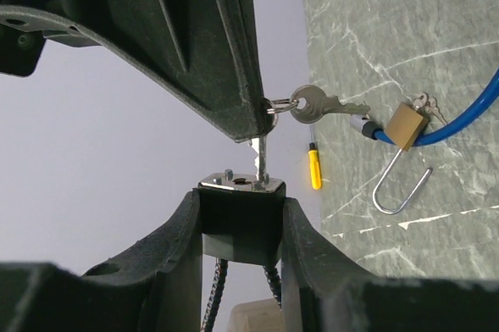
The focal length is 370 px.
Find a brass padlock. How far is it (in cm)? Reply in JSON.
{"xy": [409, 121], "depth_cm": 43.9}
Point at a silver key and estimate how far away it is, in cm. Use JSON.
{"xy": [322, 104], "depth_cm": 14.2}
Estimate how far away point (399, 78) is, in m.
0.492
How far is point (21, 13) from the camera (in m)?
0.140
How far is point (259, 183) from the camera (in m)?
0.143
